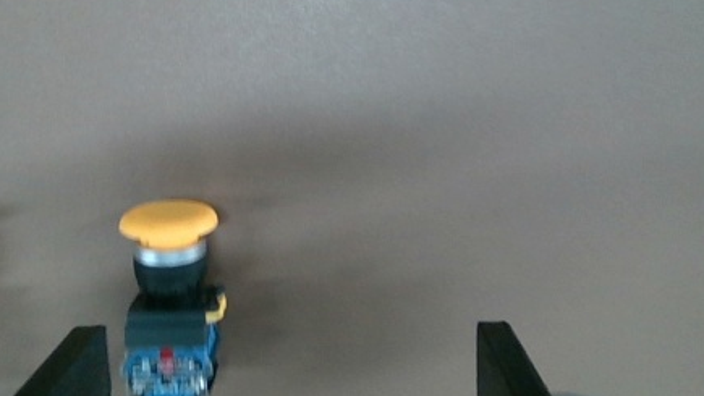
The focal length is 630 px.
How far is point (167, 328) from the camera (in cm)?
24.7
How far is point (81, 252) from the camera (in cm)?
27.3
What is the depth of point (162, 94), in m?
0.269
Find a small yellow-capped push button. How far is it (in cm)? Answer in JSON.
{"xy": [170, 225], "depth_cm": 24.6}
